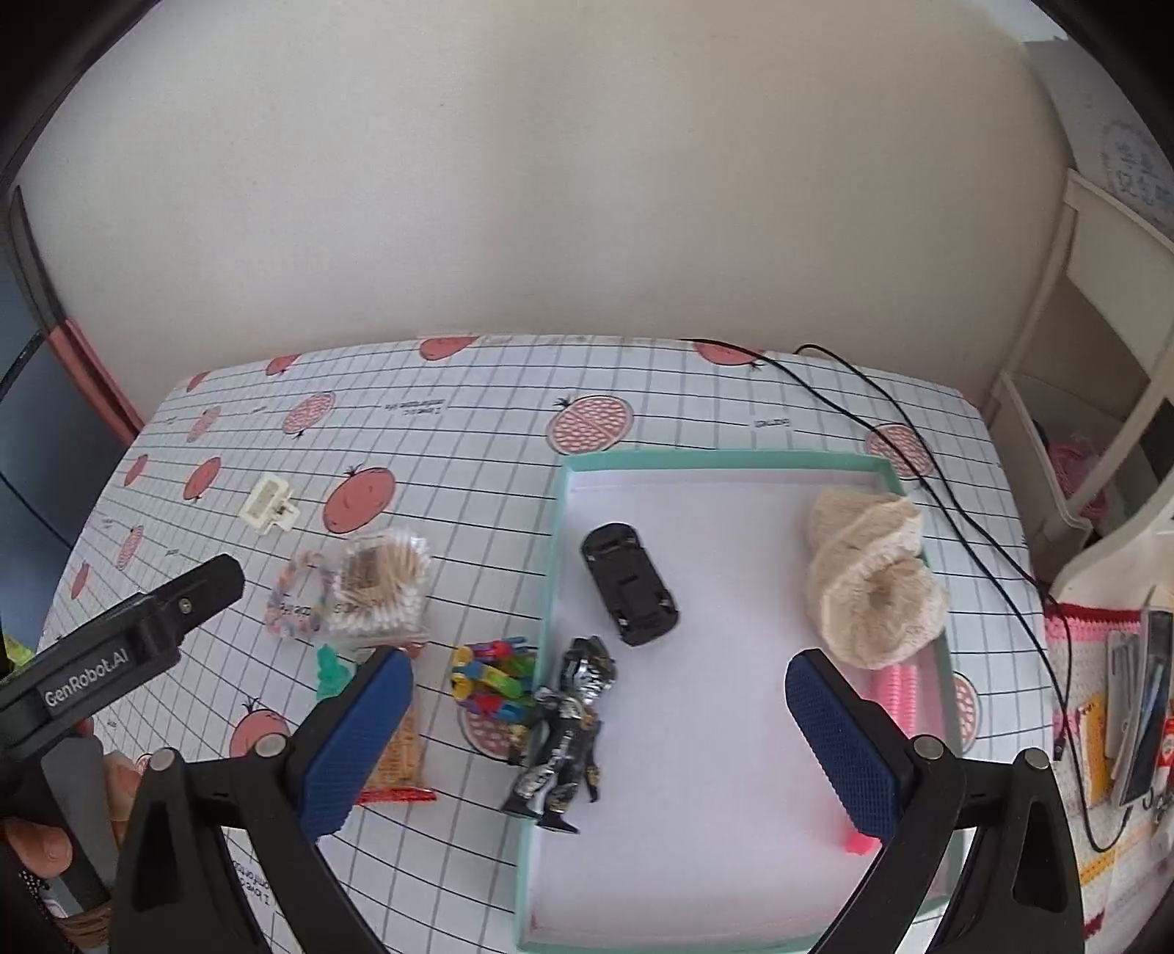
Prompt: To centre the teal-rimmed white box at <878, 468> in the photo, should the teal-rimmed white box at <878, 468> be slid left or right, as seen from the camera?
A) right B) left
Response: B

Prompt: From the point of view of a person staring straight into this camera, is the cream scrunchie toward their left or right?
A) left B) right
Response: A

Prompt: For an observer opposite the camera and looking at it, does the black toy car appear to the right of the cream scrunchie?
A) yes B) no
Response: A

